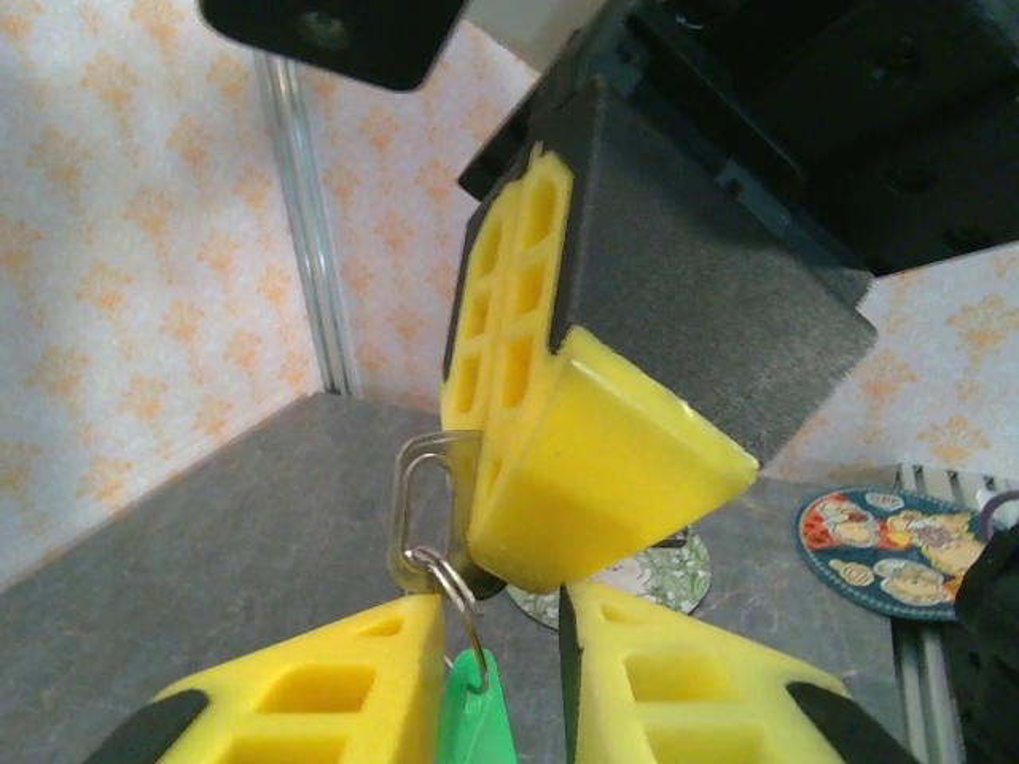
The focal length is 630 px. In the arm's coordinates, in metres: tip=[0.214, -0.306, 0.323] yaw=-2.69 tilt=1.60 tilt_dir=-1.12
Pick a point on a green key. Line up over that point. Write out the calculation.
Green key: pixel (462, 712)
Going straight down, the gripper lands at: (509, 615)
Offset right in the image ≈ -0.007 m
Offset up in the image ≈ -0.009 m
Image right, in the arm's axes = (cos(yaw), sin(yaw)) = (cos(-2.69), sin(-2.69)) = (-0.900, -0.436)
Image up, in the arm's axes = (-sin(yaw), cos(yaw)) = (0.436, -0.900)
Move = offset right · image right + offset up · image up = -0.007 · (-0.900, -0.436) + (-0.009) · (0.436, -0.900) = (0.002, 0.011) m
Target = tip + move = (0.214, -0.306) + (0.002, 0.011) = (0.216, -0.295) m
Length of the move = √(0.002² + 0.011²) = 0.011 m
Lined up before the move (within 0.02 m)? 0.011 < 0.02, so yes
